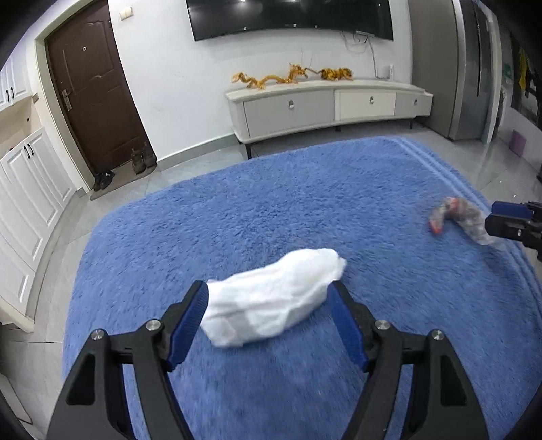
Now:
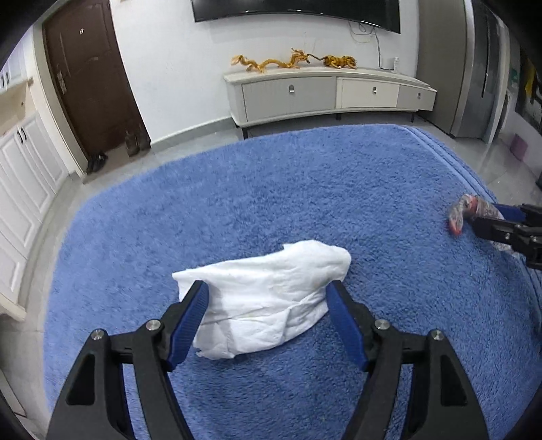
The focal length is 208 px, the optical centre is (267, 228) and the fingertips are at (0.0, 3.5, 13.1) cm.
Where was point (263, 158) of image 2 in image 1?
[264, 177]
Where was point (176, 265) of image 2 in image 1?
[194, 269]
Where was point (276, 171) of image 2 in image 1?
[276, 188]
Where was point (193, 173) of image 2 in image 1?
[204, 191]
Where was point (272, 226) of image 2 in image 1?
[273, 235]
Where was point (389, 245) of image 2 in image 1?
[373, 246]
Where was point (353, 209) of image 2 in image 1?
[342, 218]
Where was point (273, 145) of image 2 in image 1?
[273, 164]
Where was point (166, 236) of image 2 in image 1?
[184, 245]
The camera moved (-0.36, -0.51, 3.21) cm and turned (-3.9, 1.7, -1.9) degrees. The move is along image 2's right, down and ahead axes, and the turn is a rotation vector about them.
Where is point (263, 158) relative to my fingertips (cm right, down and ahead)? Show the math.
Same point in image 1: (264, 177)
Lens distortion: small
Without the rotation = (264, 177) rotated by (3.9, -1.7, 1.9) degrees = (260, 161)
Shift in x = 260 - 263 = -3 px, too small to triangulate
Depth by eye ≈ 21.4 cm
Right of the camera ≈ -0.5 cm
Down from the camera ≈ -7.4 cm
Offset = (right, down, depth) - fingertips = (-0.5, -7.4, 21.4) - (0.0, 3.5, 13.1) = (-0.5, -10.9, 8.3) cm
Between the fingers? no
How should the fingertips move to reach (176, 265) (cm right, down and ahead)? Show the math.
Same point in image 1: (194, 269)
Lens distortion: small
Without the rotation = (194, 269) rotated by (3.9, -1.7, 1.9) degrees = (187, 252)
Shift in y = 252 - 265 = -13 px
Pixels from centre = 252 - 228 = 24 px
Depth = (focal length × move down - pixels from centre × move ahead) / shift = (208 × (-0.51) - 24 × 3.21) / (-13) = (-106.08 - 77.04) / (-13) = -183.12 / (-13) = 14.1 cm
Right of the camera ≈ -6.7 cm
Down from the camera ≈ 2.8 cm
Offset = (right, down, depth) - fingertips = (-6.7, 2.8, 14.1) - (0.0, 3.5, 13.1) = (-6.7, -0.7, 1.0) cm
Between the fingers? no
